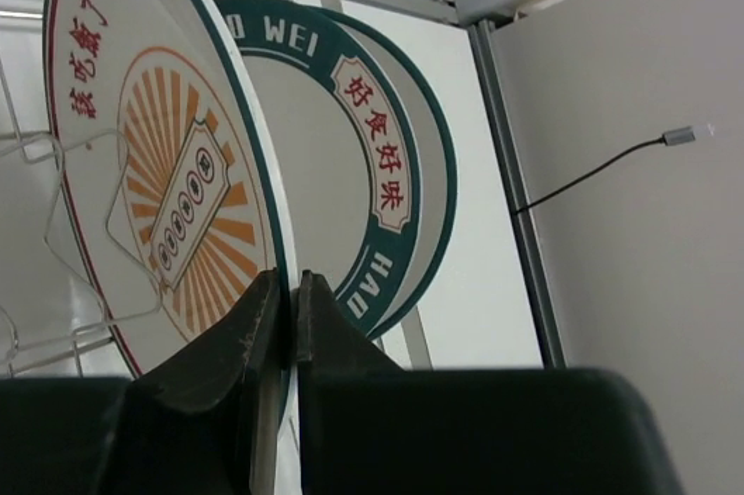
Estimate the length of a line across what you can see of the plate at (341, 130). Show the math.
Physical size ~ 14.8 cm
Opposite edges: (294, 4), (395, 322)
Apparent size = sqrt((395 - 294)**2 + (322 - 4)**2) = 334 px
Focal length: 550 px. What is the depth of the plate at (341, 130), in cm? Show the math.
Distance from the camera = focal length * physical size / apparent size = 550 * 14.8 / 334 = 24.4 cm
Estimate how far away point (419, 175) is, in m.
0.229
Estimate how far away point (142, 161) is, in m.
0.203
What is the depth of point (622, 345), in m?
0.815
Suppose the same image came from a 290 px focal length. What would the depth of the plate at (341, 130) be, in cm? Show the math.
Distance from the camera = focal length * physical size / apparent size = 290 * 14.8 / 334 = 12.9 cm
